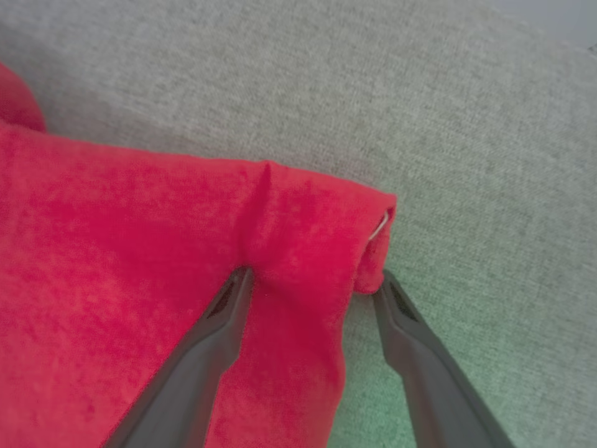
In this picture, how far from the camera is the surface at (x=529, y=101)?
Somewhere near 12.0 cm.
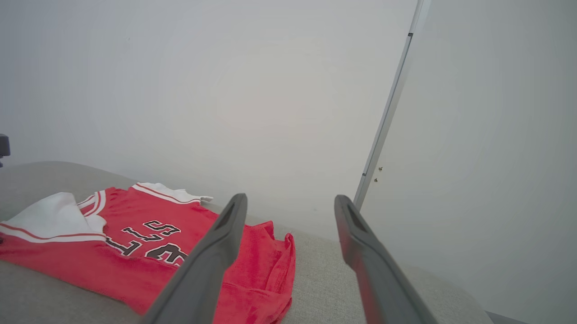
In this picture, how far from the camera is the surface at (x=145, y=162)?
Somewhere near 73.6 cm.
